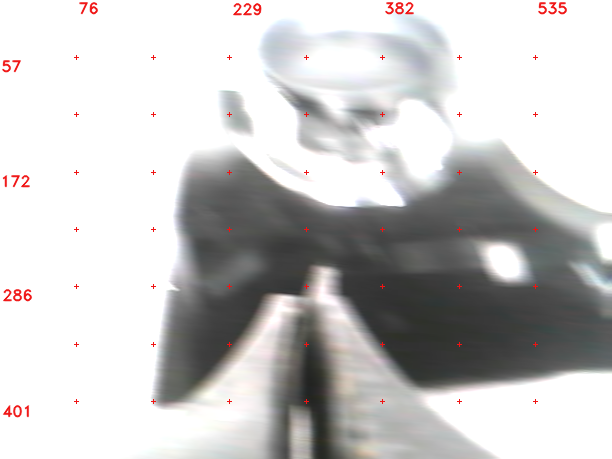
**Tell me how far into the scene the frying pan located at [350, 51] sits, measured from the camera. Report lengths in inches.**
17.7

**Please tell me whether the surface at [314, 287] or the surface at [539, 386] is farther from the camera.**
surface at [539, 386]

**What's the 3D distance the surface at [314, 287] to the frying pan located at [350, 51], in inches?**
14.2

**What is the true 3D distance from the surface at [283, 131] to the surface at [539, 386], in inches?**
10.6

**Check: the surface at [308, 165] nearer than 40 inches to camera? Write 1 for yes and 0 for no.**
1

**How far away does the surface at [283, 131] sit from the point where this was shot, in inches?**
18.0

